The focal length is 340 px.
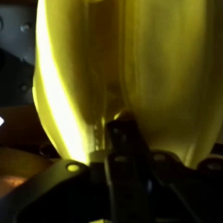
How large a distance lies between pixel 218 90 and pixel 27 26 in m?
0.085

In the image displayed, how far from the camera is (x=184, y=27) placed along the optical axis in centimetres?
13.0

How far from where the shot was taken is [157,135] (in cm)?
14.7

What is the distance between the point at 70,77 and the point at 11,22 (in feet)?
0.099

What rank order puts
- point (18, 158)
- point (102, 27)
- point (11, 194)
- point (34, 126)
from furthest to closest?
point (34, 126), point (18, 158), point (102, 27), point (11, 194)

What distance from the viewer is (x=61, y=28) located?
0.391 ft

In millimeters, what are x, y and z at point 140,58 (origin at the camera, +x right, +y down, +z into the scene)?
(11, -21, 134)

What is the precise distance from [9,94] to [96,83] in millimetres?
37

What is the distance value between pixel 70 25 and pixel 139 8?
27 millimetres

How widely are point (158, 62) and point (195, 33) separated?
17mm

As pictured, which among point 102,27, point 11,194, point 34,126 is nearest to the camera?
point 11,194

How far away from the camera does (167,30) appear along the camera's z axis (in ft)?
0.429

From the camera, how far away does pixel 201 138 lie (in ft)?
0.503

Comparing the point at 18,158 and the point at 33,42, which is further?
the point at 18,158

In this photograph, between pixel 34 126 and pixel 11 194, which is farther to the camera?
pixel 34 126

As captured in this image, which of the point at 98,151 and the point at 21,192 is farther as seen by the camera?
the point at 98,151

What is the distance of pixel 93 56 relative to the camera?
0.426 ft

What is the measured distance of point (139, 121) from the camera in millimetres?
145

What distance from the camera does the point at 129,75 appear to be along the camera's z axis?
0.452 ft

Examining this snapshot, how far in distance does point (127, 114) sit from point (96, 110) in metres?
0.015

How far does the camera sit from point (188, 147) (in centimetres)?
15.1

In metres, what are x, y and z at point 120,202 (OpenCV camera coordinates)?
(0.002, 0.025, 0.096)

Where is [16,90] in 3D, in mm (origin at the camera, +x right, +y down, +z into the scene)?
(-40, -9, 137)
